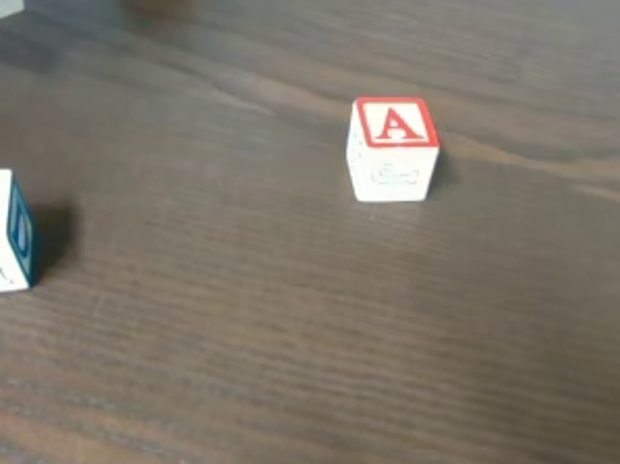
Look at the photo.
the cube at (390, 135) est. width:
4 centimeters
